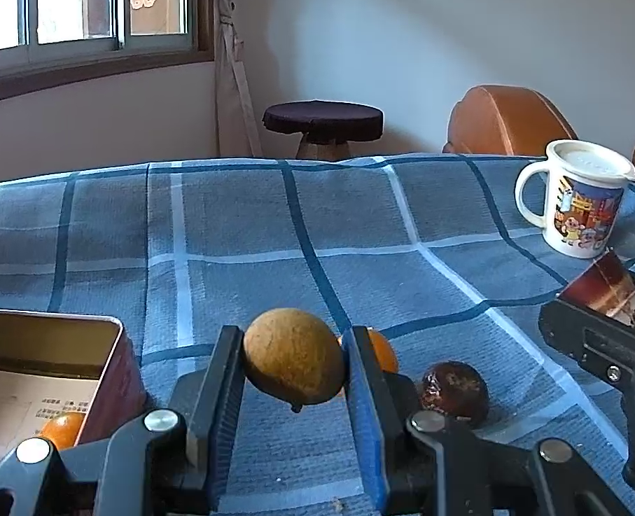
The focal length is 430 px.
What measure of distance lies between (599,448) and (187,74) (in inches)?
88.12

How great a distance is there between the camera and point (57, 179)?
1.164 ft

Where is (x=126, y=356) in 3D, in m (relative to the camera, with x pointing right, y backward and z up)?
(-0.091, -0.190, -0.049)

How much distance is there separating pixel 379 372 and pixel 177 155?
214.0 cm

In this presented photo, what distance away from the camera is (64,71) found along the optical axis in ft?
3.89

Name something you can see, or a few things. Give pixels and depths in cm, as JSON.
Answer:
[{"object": "round stool", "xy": [323, 124], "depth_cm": 202.0}, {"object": "blue checked tablecloth", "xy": [285, 236], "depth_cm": 36.6}, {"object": "round tan-brown fruit", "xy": [293, 356], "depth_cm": 10.6}, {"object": "lidded cartoon mug", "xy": [582, 197], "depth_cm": 34.7}]

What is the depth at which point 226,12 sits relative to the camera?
2.10 meters

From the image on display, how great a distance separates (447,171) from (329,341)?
0.37m

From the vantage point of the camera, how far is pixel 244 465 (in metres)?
0.18

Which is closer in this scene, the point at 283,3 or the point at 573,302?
the point at 573,302

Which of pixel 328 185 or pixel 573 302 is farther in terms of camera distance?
pixel 328 185

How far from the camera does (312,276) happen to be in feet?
1.09

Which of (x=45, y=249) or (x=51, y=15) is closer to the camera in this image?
(x=45, y=249)

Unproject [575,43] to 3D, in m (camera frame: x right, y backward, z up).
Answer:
(1.533, -1.947, 1.201)

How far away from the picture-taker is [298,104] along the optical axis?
7.587 feet

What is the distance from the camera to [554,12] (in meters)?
1.90

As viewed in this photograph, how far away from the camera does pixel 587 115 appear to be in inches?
83.58

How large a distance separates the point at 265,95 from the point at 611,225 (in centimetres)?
247.9
